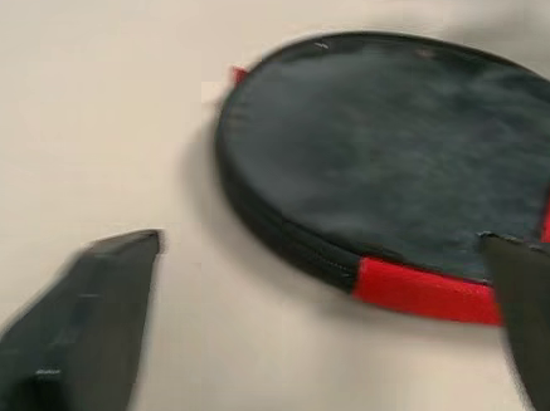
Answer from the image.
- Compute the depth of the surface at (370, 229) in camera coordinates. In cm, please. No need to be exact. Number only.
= 18
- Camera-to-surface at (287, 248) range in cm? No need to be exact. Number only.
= 19
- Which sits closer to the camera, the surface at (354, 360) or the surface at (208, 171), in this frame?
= surface at (354, 360)
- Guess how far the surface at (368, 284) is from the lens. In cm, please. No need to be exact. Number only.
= 17
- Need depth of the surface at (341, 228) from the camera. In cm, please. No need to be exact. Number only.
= 18
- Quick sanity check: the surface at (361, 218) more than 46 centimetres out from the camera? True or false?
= false
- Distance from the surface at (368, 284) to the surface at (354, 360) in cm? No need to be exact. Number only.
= 3
